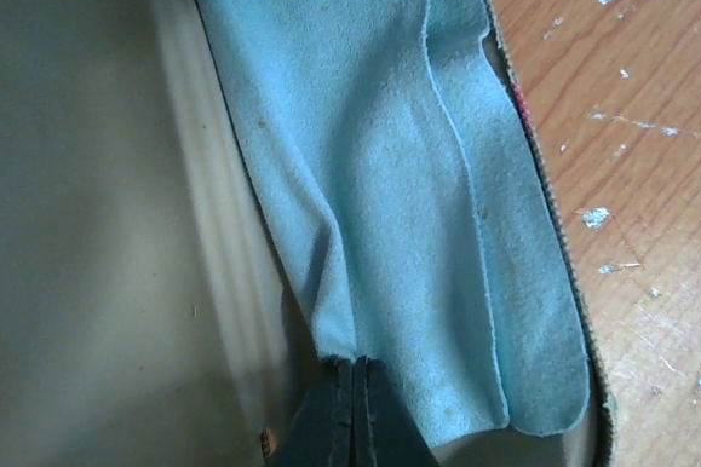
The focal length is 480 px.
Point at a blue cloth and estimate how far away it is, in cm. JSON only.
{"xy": [379, 131], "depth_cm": 11.1}
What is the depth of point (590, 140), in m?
0.11
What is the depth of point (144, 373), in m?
0.11
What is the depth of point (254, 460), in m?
0.11
